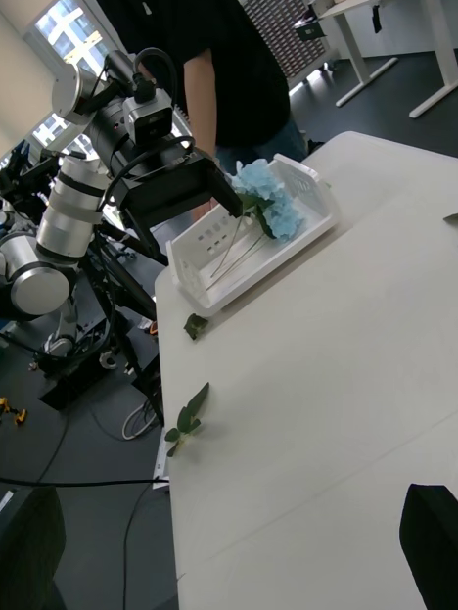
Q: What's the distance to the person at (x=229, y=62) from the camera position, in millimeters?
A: The person at (x=229, y=62) sits about 1117 millimeters away.
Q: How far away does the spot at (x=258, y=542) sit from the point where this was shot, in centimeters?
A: Its depth is about 46.0 centimeters.
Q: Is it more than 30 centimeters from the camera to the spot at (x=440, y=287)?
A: Yes
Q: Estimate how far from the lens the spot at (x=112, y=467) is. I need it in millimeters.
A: Roughly 1924 millimeters from the viewpoint.
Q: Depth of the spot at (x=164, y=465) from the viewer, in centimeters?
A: About 164.3 centimeters.
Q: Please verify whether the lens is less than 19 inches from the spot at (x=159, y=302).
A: No
